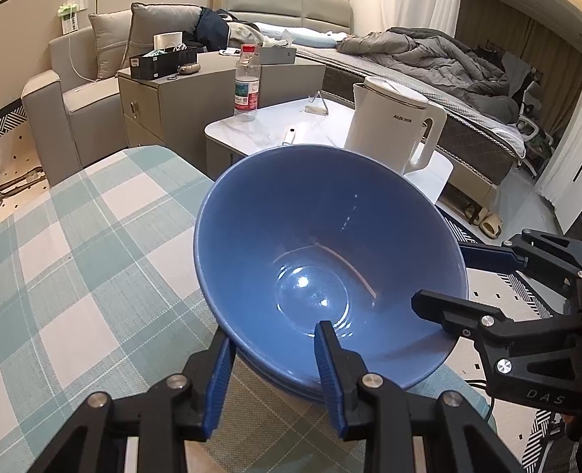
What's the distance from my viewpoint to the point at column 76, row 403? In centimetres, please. About 14.4 centimetres
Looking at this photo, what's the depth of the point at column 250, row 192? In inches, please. About 7.2 inches
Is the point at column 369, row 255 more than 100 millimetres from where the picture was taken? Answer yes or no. Yes
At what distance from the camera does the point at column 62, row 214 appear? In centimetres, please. About 28.5 centimetres
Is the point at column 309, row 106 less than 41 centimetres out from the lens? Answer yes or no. No
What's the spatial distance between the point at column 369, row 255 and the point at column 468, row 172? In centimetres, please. About 124.0 centimetres
